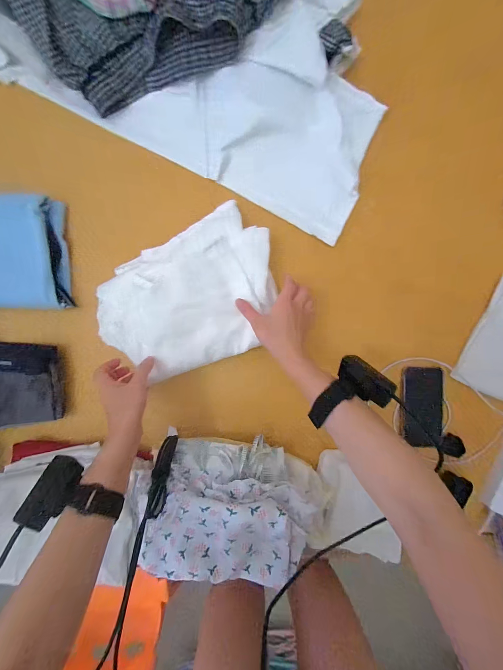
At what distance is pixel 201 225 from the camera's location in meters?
0.451

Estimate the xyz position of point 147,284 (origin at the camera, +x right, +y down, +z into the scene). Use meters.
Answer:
(-0.154, -0.076, 0.401)

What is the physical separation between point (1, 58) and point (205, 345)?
56.3 centimetres

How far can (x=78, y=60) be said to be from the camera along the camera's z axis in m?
0.421

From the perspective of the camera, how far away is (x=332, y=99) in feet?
1.419

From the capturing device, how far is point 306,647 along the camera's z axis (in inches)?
17.37

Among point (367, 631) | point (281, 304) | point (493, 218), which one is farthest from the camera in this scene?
point (493, 218)

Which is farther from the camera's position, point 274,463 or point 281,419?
point 281,419

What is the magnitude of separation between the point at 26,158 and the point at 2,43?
46.0cm

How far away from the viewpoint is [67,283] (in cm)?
48.5

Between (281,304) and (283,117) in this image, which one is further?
(283,117)

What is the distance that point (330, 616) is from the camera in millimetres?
466

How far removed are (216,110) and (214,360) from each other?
421mm

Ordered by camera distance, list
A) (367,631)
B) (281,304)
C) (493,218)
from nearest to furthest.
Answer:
(281,304)
(367,631)
(493,218)

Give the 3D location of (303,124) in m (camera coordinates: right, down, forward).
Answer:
(0.086, -0.352, 0.451)

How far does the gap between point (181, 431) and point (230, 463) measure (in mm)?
122

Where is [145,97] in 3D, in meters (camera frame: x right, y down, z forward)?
(-0.181, -0.406, 0.461)

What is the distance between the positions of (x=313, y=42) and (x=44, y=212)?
0.505m

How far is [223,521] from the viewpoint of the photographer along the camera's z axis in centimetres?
38.7

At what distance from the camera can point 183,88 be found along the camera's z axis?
45.4cm

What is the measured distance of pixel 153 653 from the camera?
2.318 feet

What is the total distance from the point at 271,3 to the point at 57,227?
48.3 centimetres
